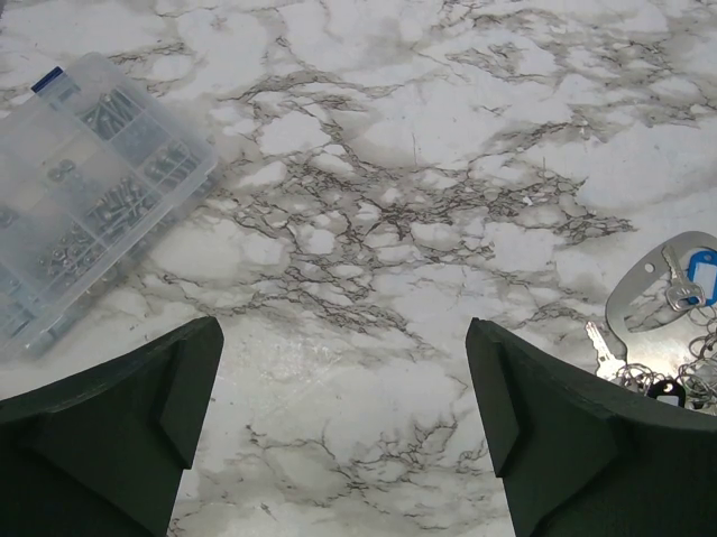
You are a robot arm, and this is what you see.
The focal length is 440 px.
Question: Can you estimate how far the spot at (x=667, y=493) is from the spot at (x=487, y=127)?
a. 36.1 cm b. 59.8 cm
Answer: a

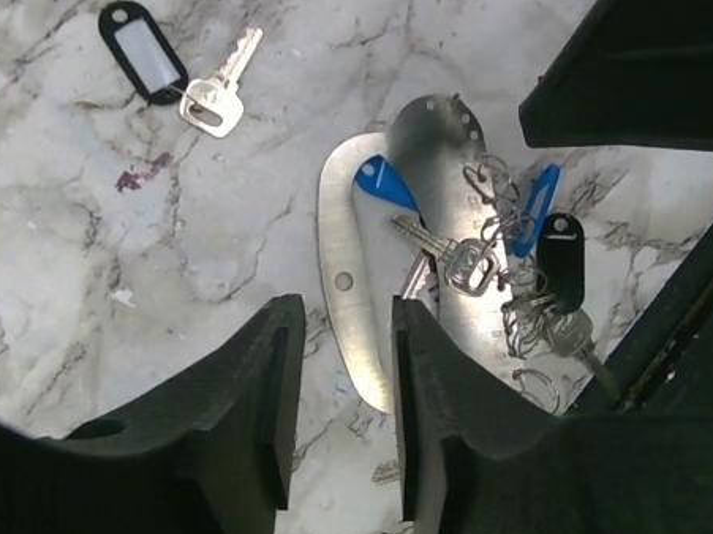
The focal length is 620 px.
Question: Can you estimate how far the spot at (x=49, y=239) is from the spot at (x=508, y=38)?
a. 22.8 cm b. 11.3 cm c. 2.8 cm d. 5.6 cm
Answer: a

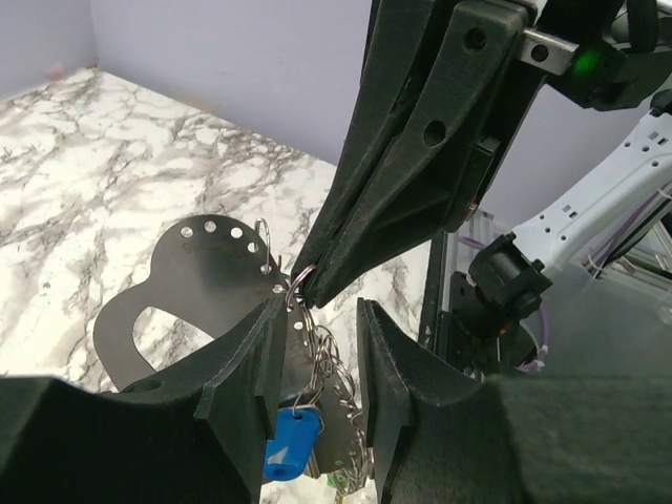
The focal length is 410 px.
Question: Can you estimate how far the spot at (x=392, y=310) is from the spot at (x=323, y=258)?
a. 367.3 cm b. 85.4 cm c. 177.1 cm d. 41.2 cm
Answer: d

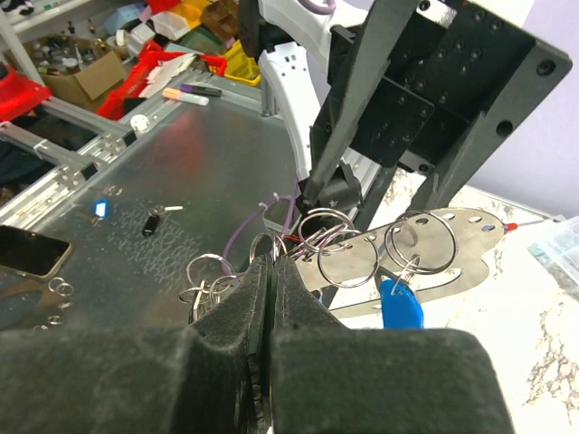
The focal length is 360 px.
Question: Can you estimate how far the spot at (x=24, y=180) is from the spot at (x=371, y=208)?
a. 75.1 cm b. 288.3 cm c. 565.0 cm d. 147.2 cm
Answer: a

